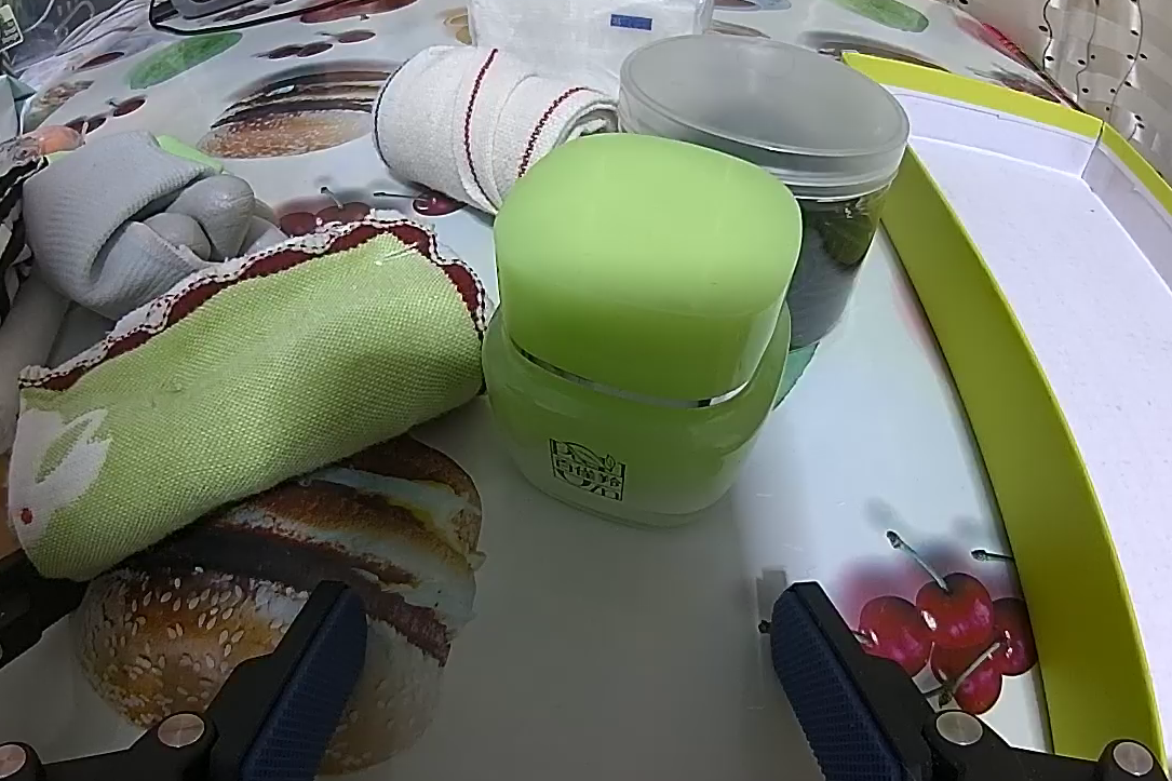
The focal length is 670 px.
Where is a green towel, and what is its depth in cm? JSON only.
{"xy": [275, 364], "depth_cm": 11.6}
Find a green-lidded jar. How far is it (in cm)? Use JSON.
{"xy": [635, 345], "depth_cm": 9.1}
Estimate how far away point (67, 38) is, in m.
0.44
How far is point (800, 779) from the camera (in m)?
0.10
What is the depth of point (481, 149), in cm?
16.4
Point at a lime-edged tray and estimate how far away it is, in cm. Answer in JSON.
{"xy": [1134, 446], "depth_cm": 13.9}
